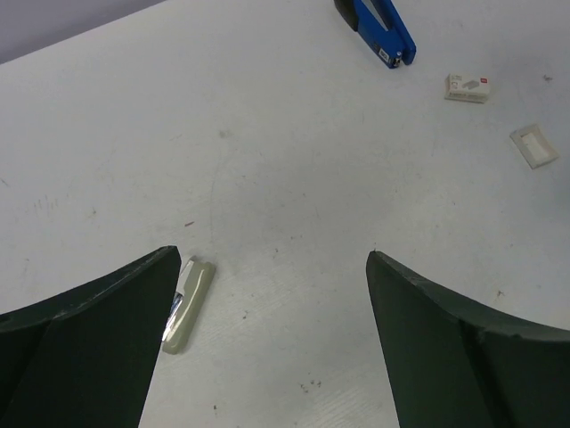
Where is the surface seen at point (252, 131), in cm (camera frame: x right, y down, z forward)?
(-4.1, -11.5, 46.6)

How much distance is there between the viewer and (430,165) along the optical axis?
445 millimetres

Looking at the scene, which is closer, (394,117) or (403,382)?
(403,382)

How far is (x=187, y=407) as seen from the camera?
37.2 centimetres

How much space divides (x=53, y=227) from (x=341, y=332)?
0.373m

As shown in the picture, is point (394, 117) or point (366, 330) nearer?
point (366, 330)

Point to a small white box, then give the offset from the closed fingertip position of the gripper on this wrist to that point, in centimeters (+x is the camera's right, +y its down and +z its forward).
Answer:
[468, 87], offset (24.8, -18.8, 30.7)

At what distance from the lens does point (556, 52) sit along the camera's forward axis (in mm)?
489

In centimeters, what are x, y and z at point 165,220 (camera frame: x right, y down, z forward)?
(-14.6, 0.3, 43.3)

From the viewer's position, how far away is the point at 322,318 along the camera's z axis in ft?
1.296

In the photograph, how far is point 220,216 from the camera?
43.3 centimetres

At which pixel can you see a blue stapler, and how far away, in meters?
(387,36), 0.473 meters

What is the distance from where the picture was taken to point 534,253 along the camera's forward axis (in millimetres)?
409

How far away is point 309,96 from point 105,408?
0.452 metres

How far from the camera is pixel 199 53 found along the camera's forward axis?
504 mm

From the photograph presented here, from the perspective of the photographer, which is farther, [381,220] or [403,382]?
[381,220]

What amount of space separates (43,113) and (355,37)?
45.6cm

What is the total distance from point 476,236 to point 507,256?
0.040 meters

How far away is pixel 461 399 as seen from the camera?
0.232 feet

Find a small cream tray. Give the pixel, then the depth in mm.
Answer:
(534, 145), 447 mm
